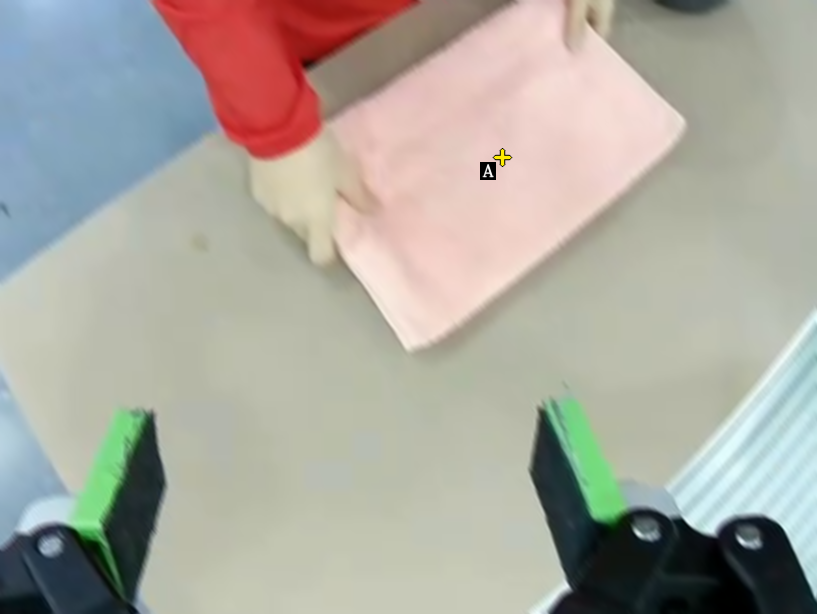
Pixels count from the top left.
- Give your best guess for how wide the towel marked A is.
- 24.7 cm
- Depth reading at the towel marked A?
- 70.9 cm
